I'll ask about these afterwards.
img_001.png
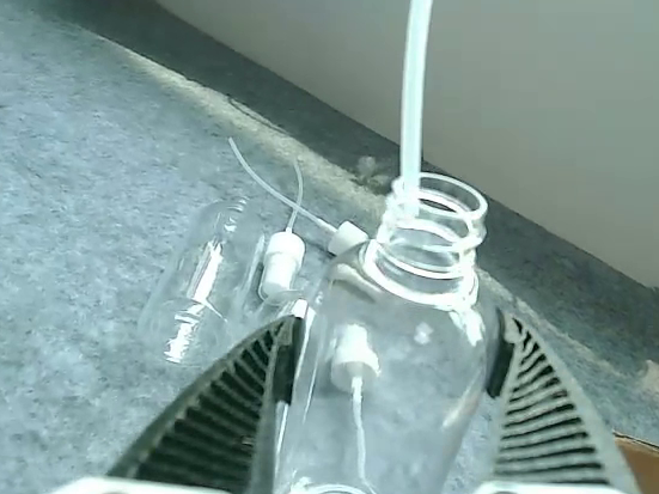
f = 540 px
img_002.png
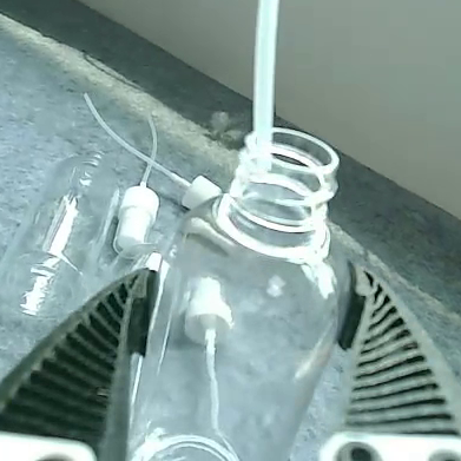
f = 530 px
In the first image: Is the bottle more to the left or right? left
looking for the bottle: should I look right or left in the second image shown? left
